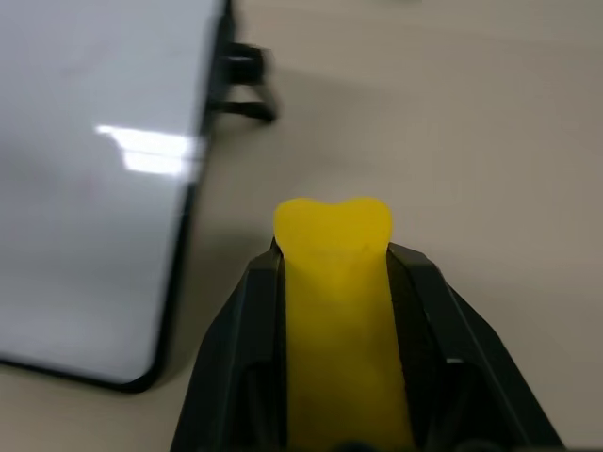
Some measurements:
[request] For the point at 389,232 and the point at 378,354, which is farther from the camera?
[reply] the point at 389,232
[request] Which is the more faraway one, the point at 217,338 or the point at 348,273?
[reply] the point at 348,273
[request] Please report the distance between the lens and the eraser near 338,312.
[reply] about 86 mm
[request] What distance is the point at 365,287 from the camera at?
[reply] about 89 mm
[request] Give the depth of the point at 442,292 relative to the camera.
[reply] about 73 mm
